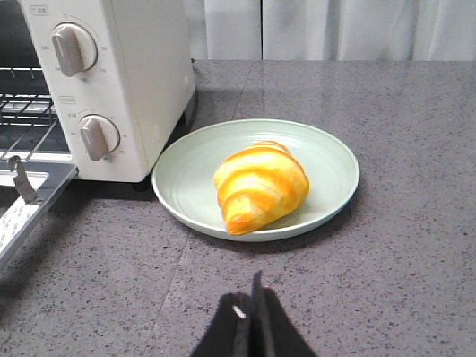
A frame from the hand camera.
How far past the fingertips, in the pointing direction, is the plate seen at (324, 165)? (Unit: m) -> 0.336 m
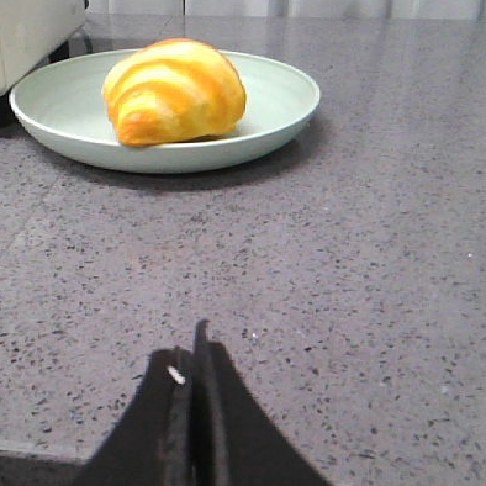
How far past the fingertips, in the pointing direction, is the plate seen at (283, 105)? (Unit: m) -> 0.313 m
